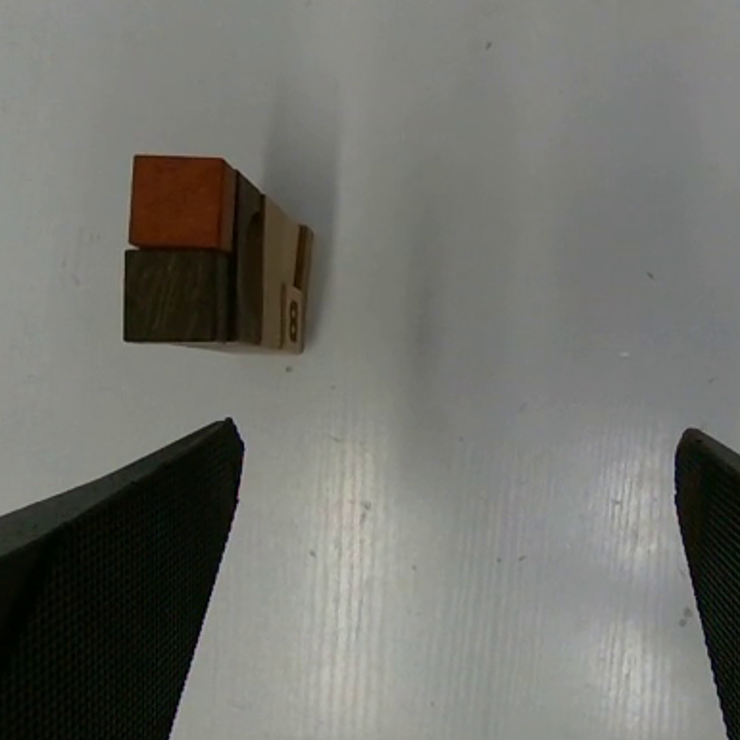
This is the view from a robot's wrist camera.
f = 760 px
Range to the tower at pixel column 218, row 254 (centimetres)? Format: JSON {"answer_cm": 24.5}
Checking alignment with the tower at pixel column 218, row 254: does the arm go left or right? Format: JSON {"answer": "left"}
